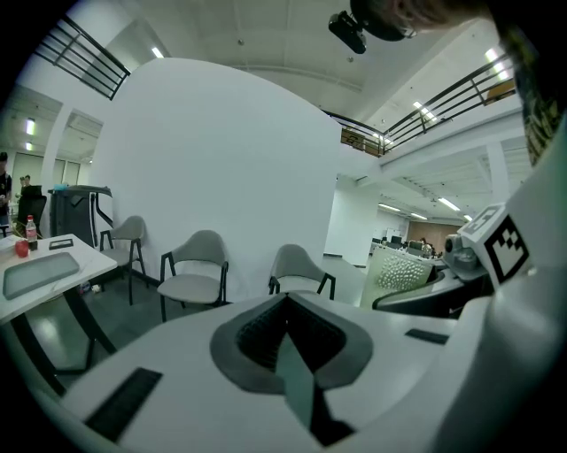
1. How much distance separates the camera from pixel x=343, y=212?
4.172 metres
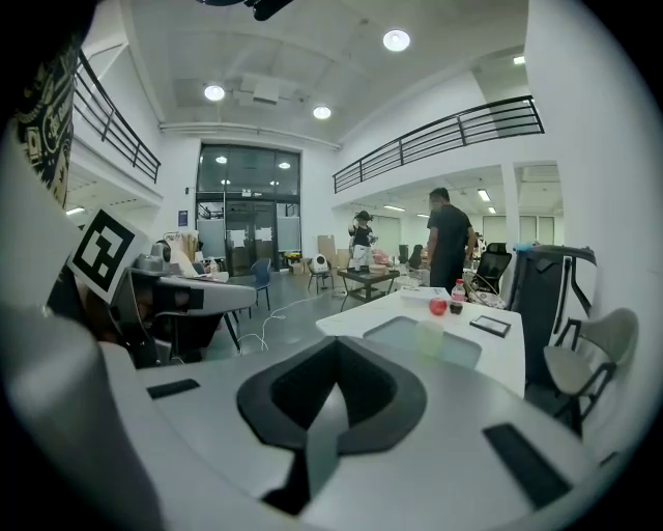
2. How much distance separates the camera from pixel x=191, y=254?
3.429 metres
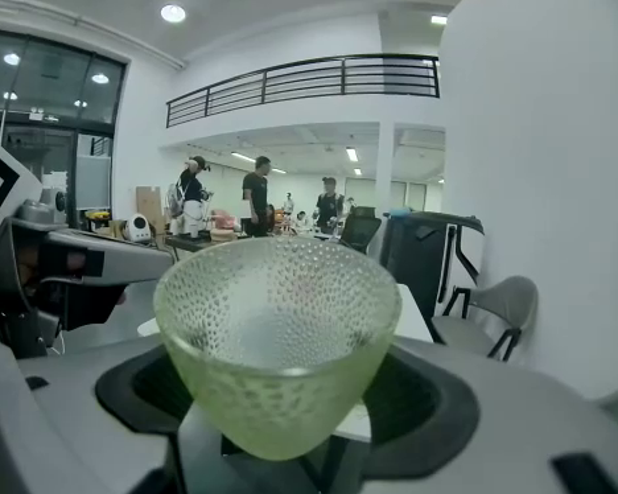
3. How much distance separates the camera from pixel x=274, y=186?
6.745 metres
